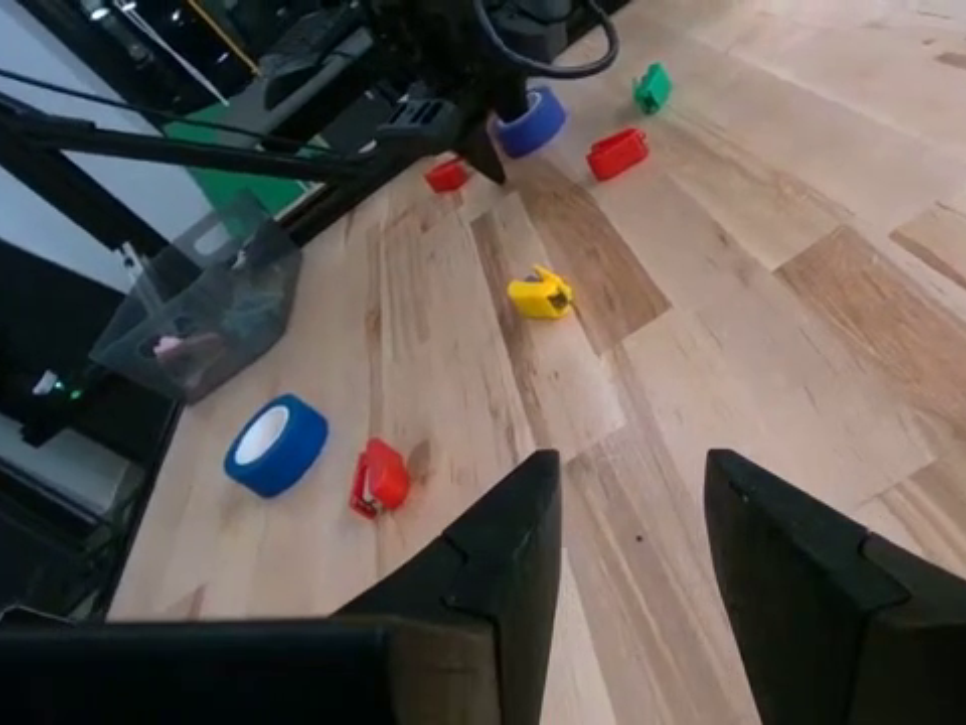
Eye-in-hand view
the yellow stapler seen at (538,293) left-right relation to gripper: Left.
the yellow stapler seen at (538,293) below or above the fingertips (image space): Above.
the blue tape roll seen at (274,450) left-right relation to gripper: Left.
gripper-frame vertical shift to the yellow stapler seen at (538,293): 3.3 cm down.
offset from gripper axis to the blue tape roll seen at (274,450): 19.2 cm left and 12.9 cm down.
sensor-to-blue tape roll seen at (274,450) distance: 38.6 cm.
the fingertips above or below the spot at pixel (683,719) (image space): Above.
